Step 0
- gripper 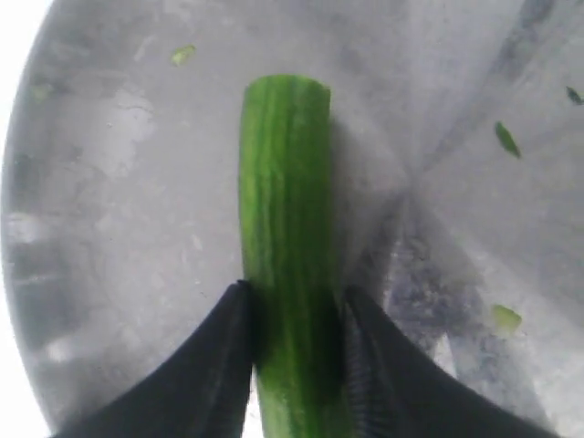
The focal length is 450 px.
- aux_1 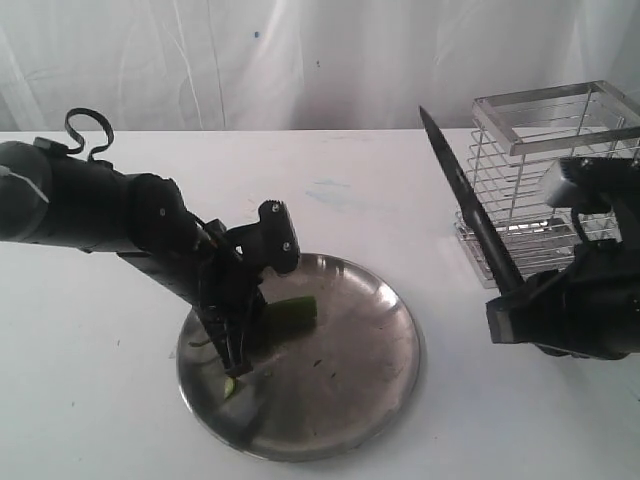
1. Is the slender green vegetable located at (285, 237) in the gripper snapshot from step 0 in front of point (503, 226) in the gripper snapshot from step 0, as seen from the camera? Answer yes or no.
yes
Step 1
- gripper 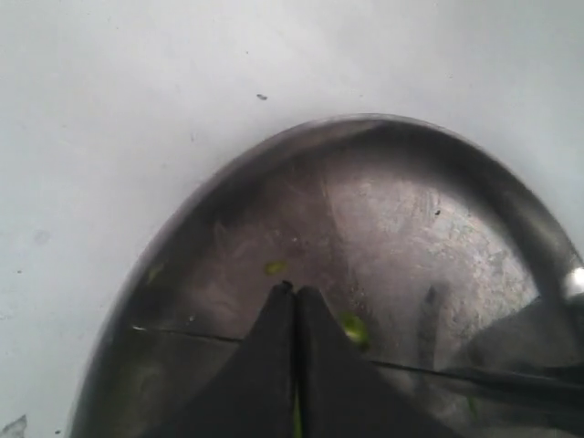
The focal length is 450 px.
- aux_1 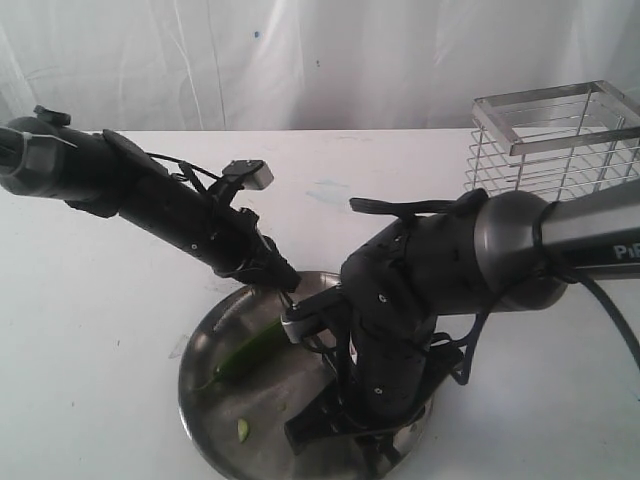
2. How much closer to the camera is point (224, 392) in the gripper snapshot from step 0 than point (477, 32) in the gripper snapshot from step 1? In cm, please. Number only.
19
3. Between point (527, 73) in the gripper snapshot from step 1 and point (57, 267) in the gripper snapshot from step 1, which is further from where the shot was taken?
point (527, 73) in the gripper snapshot from step 1
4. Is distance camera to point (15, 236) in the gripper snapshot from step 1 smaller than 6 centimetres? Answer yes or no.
no
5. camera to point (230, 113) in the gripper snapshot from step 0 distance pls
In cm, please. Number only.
14
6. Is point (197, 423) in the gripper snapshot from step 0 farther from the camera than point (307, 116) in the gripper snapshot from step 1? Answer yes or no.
no
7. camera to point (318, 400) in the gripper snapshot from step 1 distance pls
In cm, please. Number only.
7
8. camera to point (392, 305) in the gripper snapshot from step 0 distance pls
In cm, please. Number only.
13
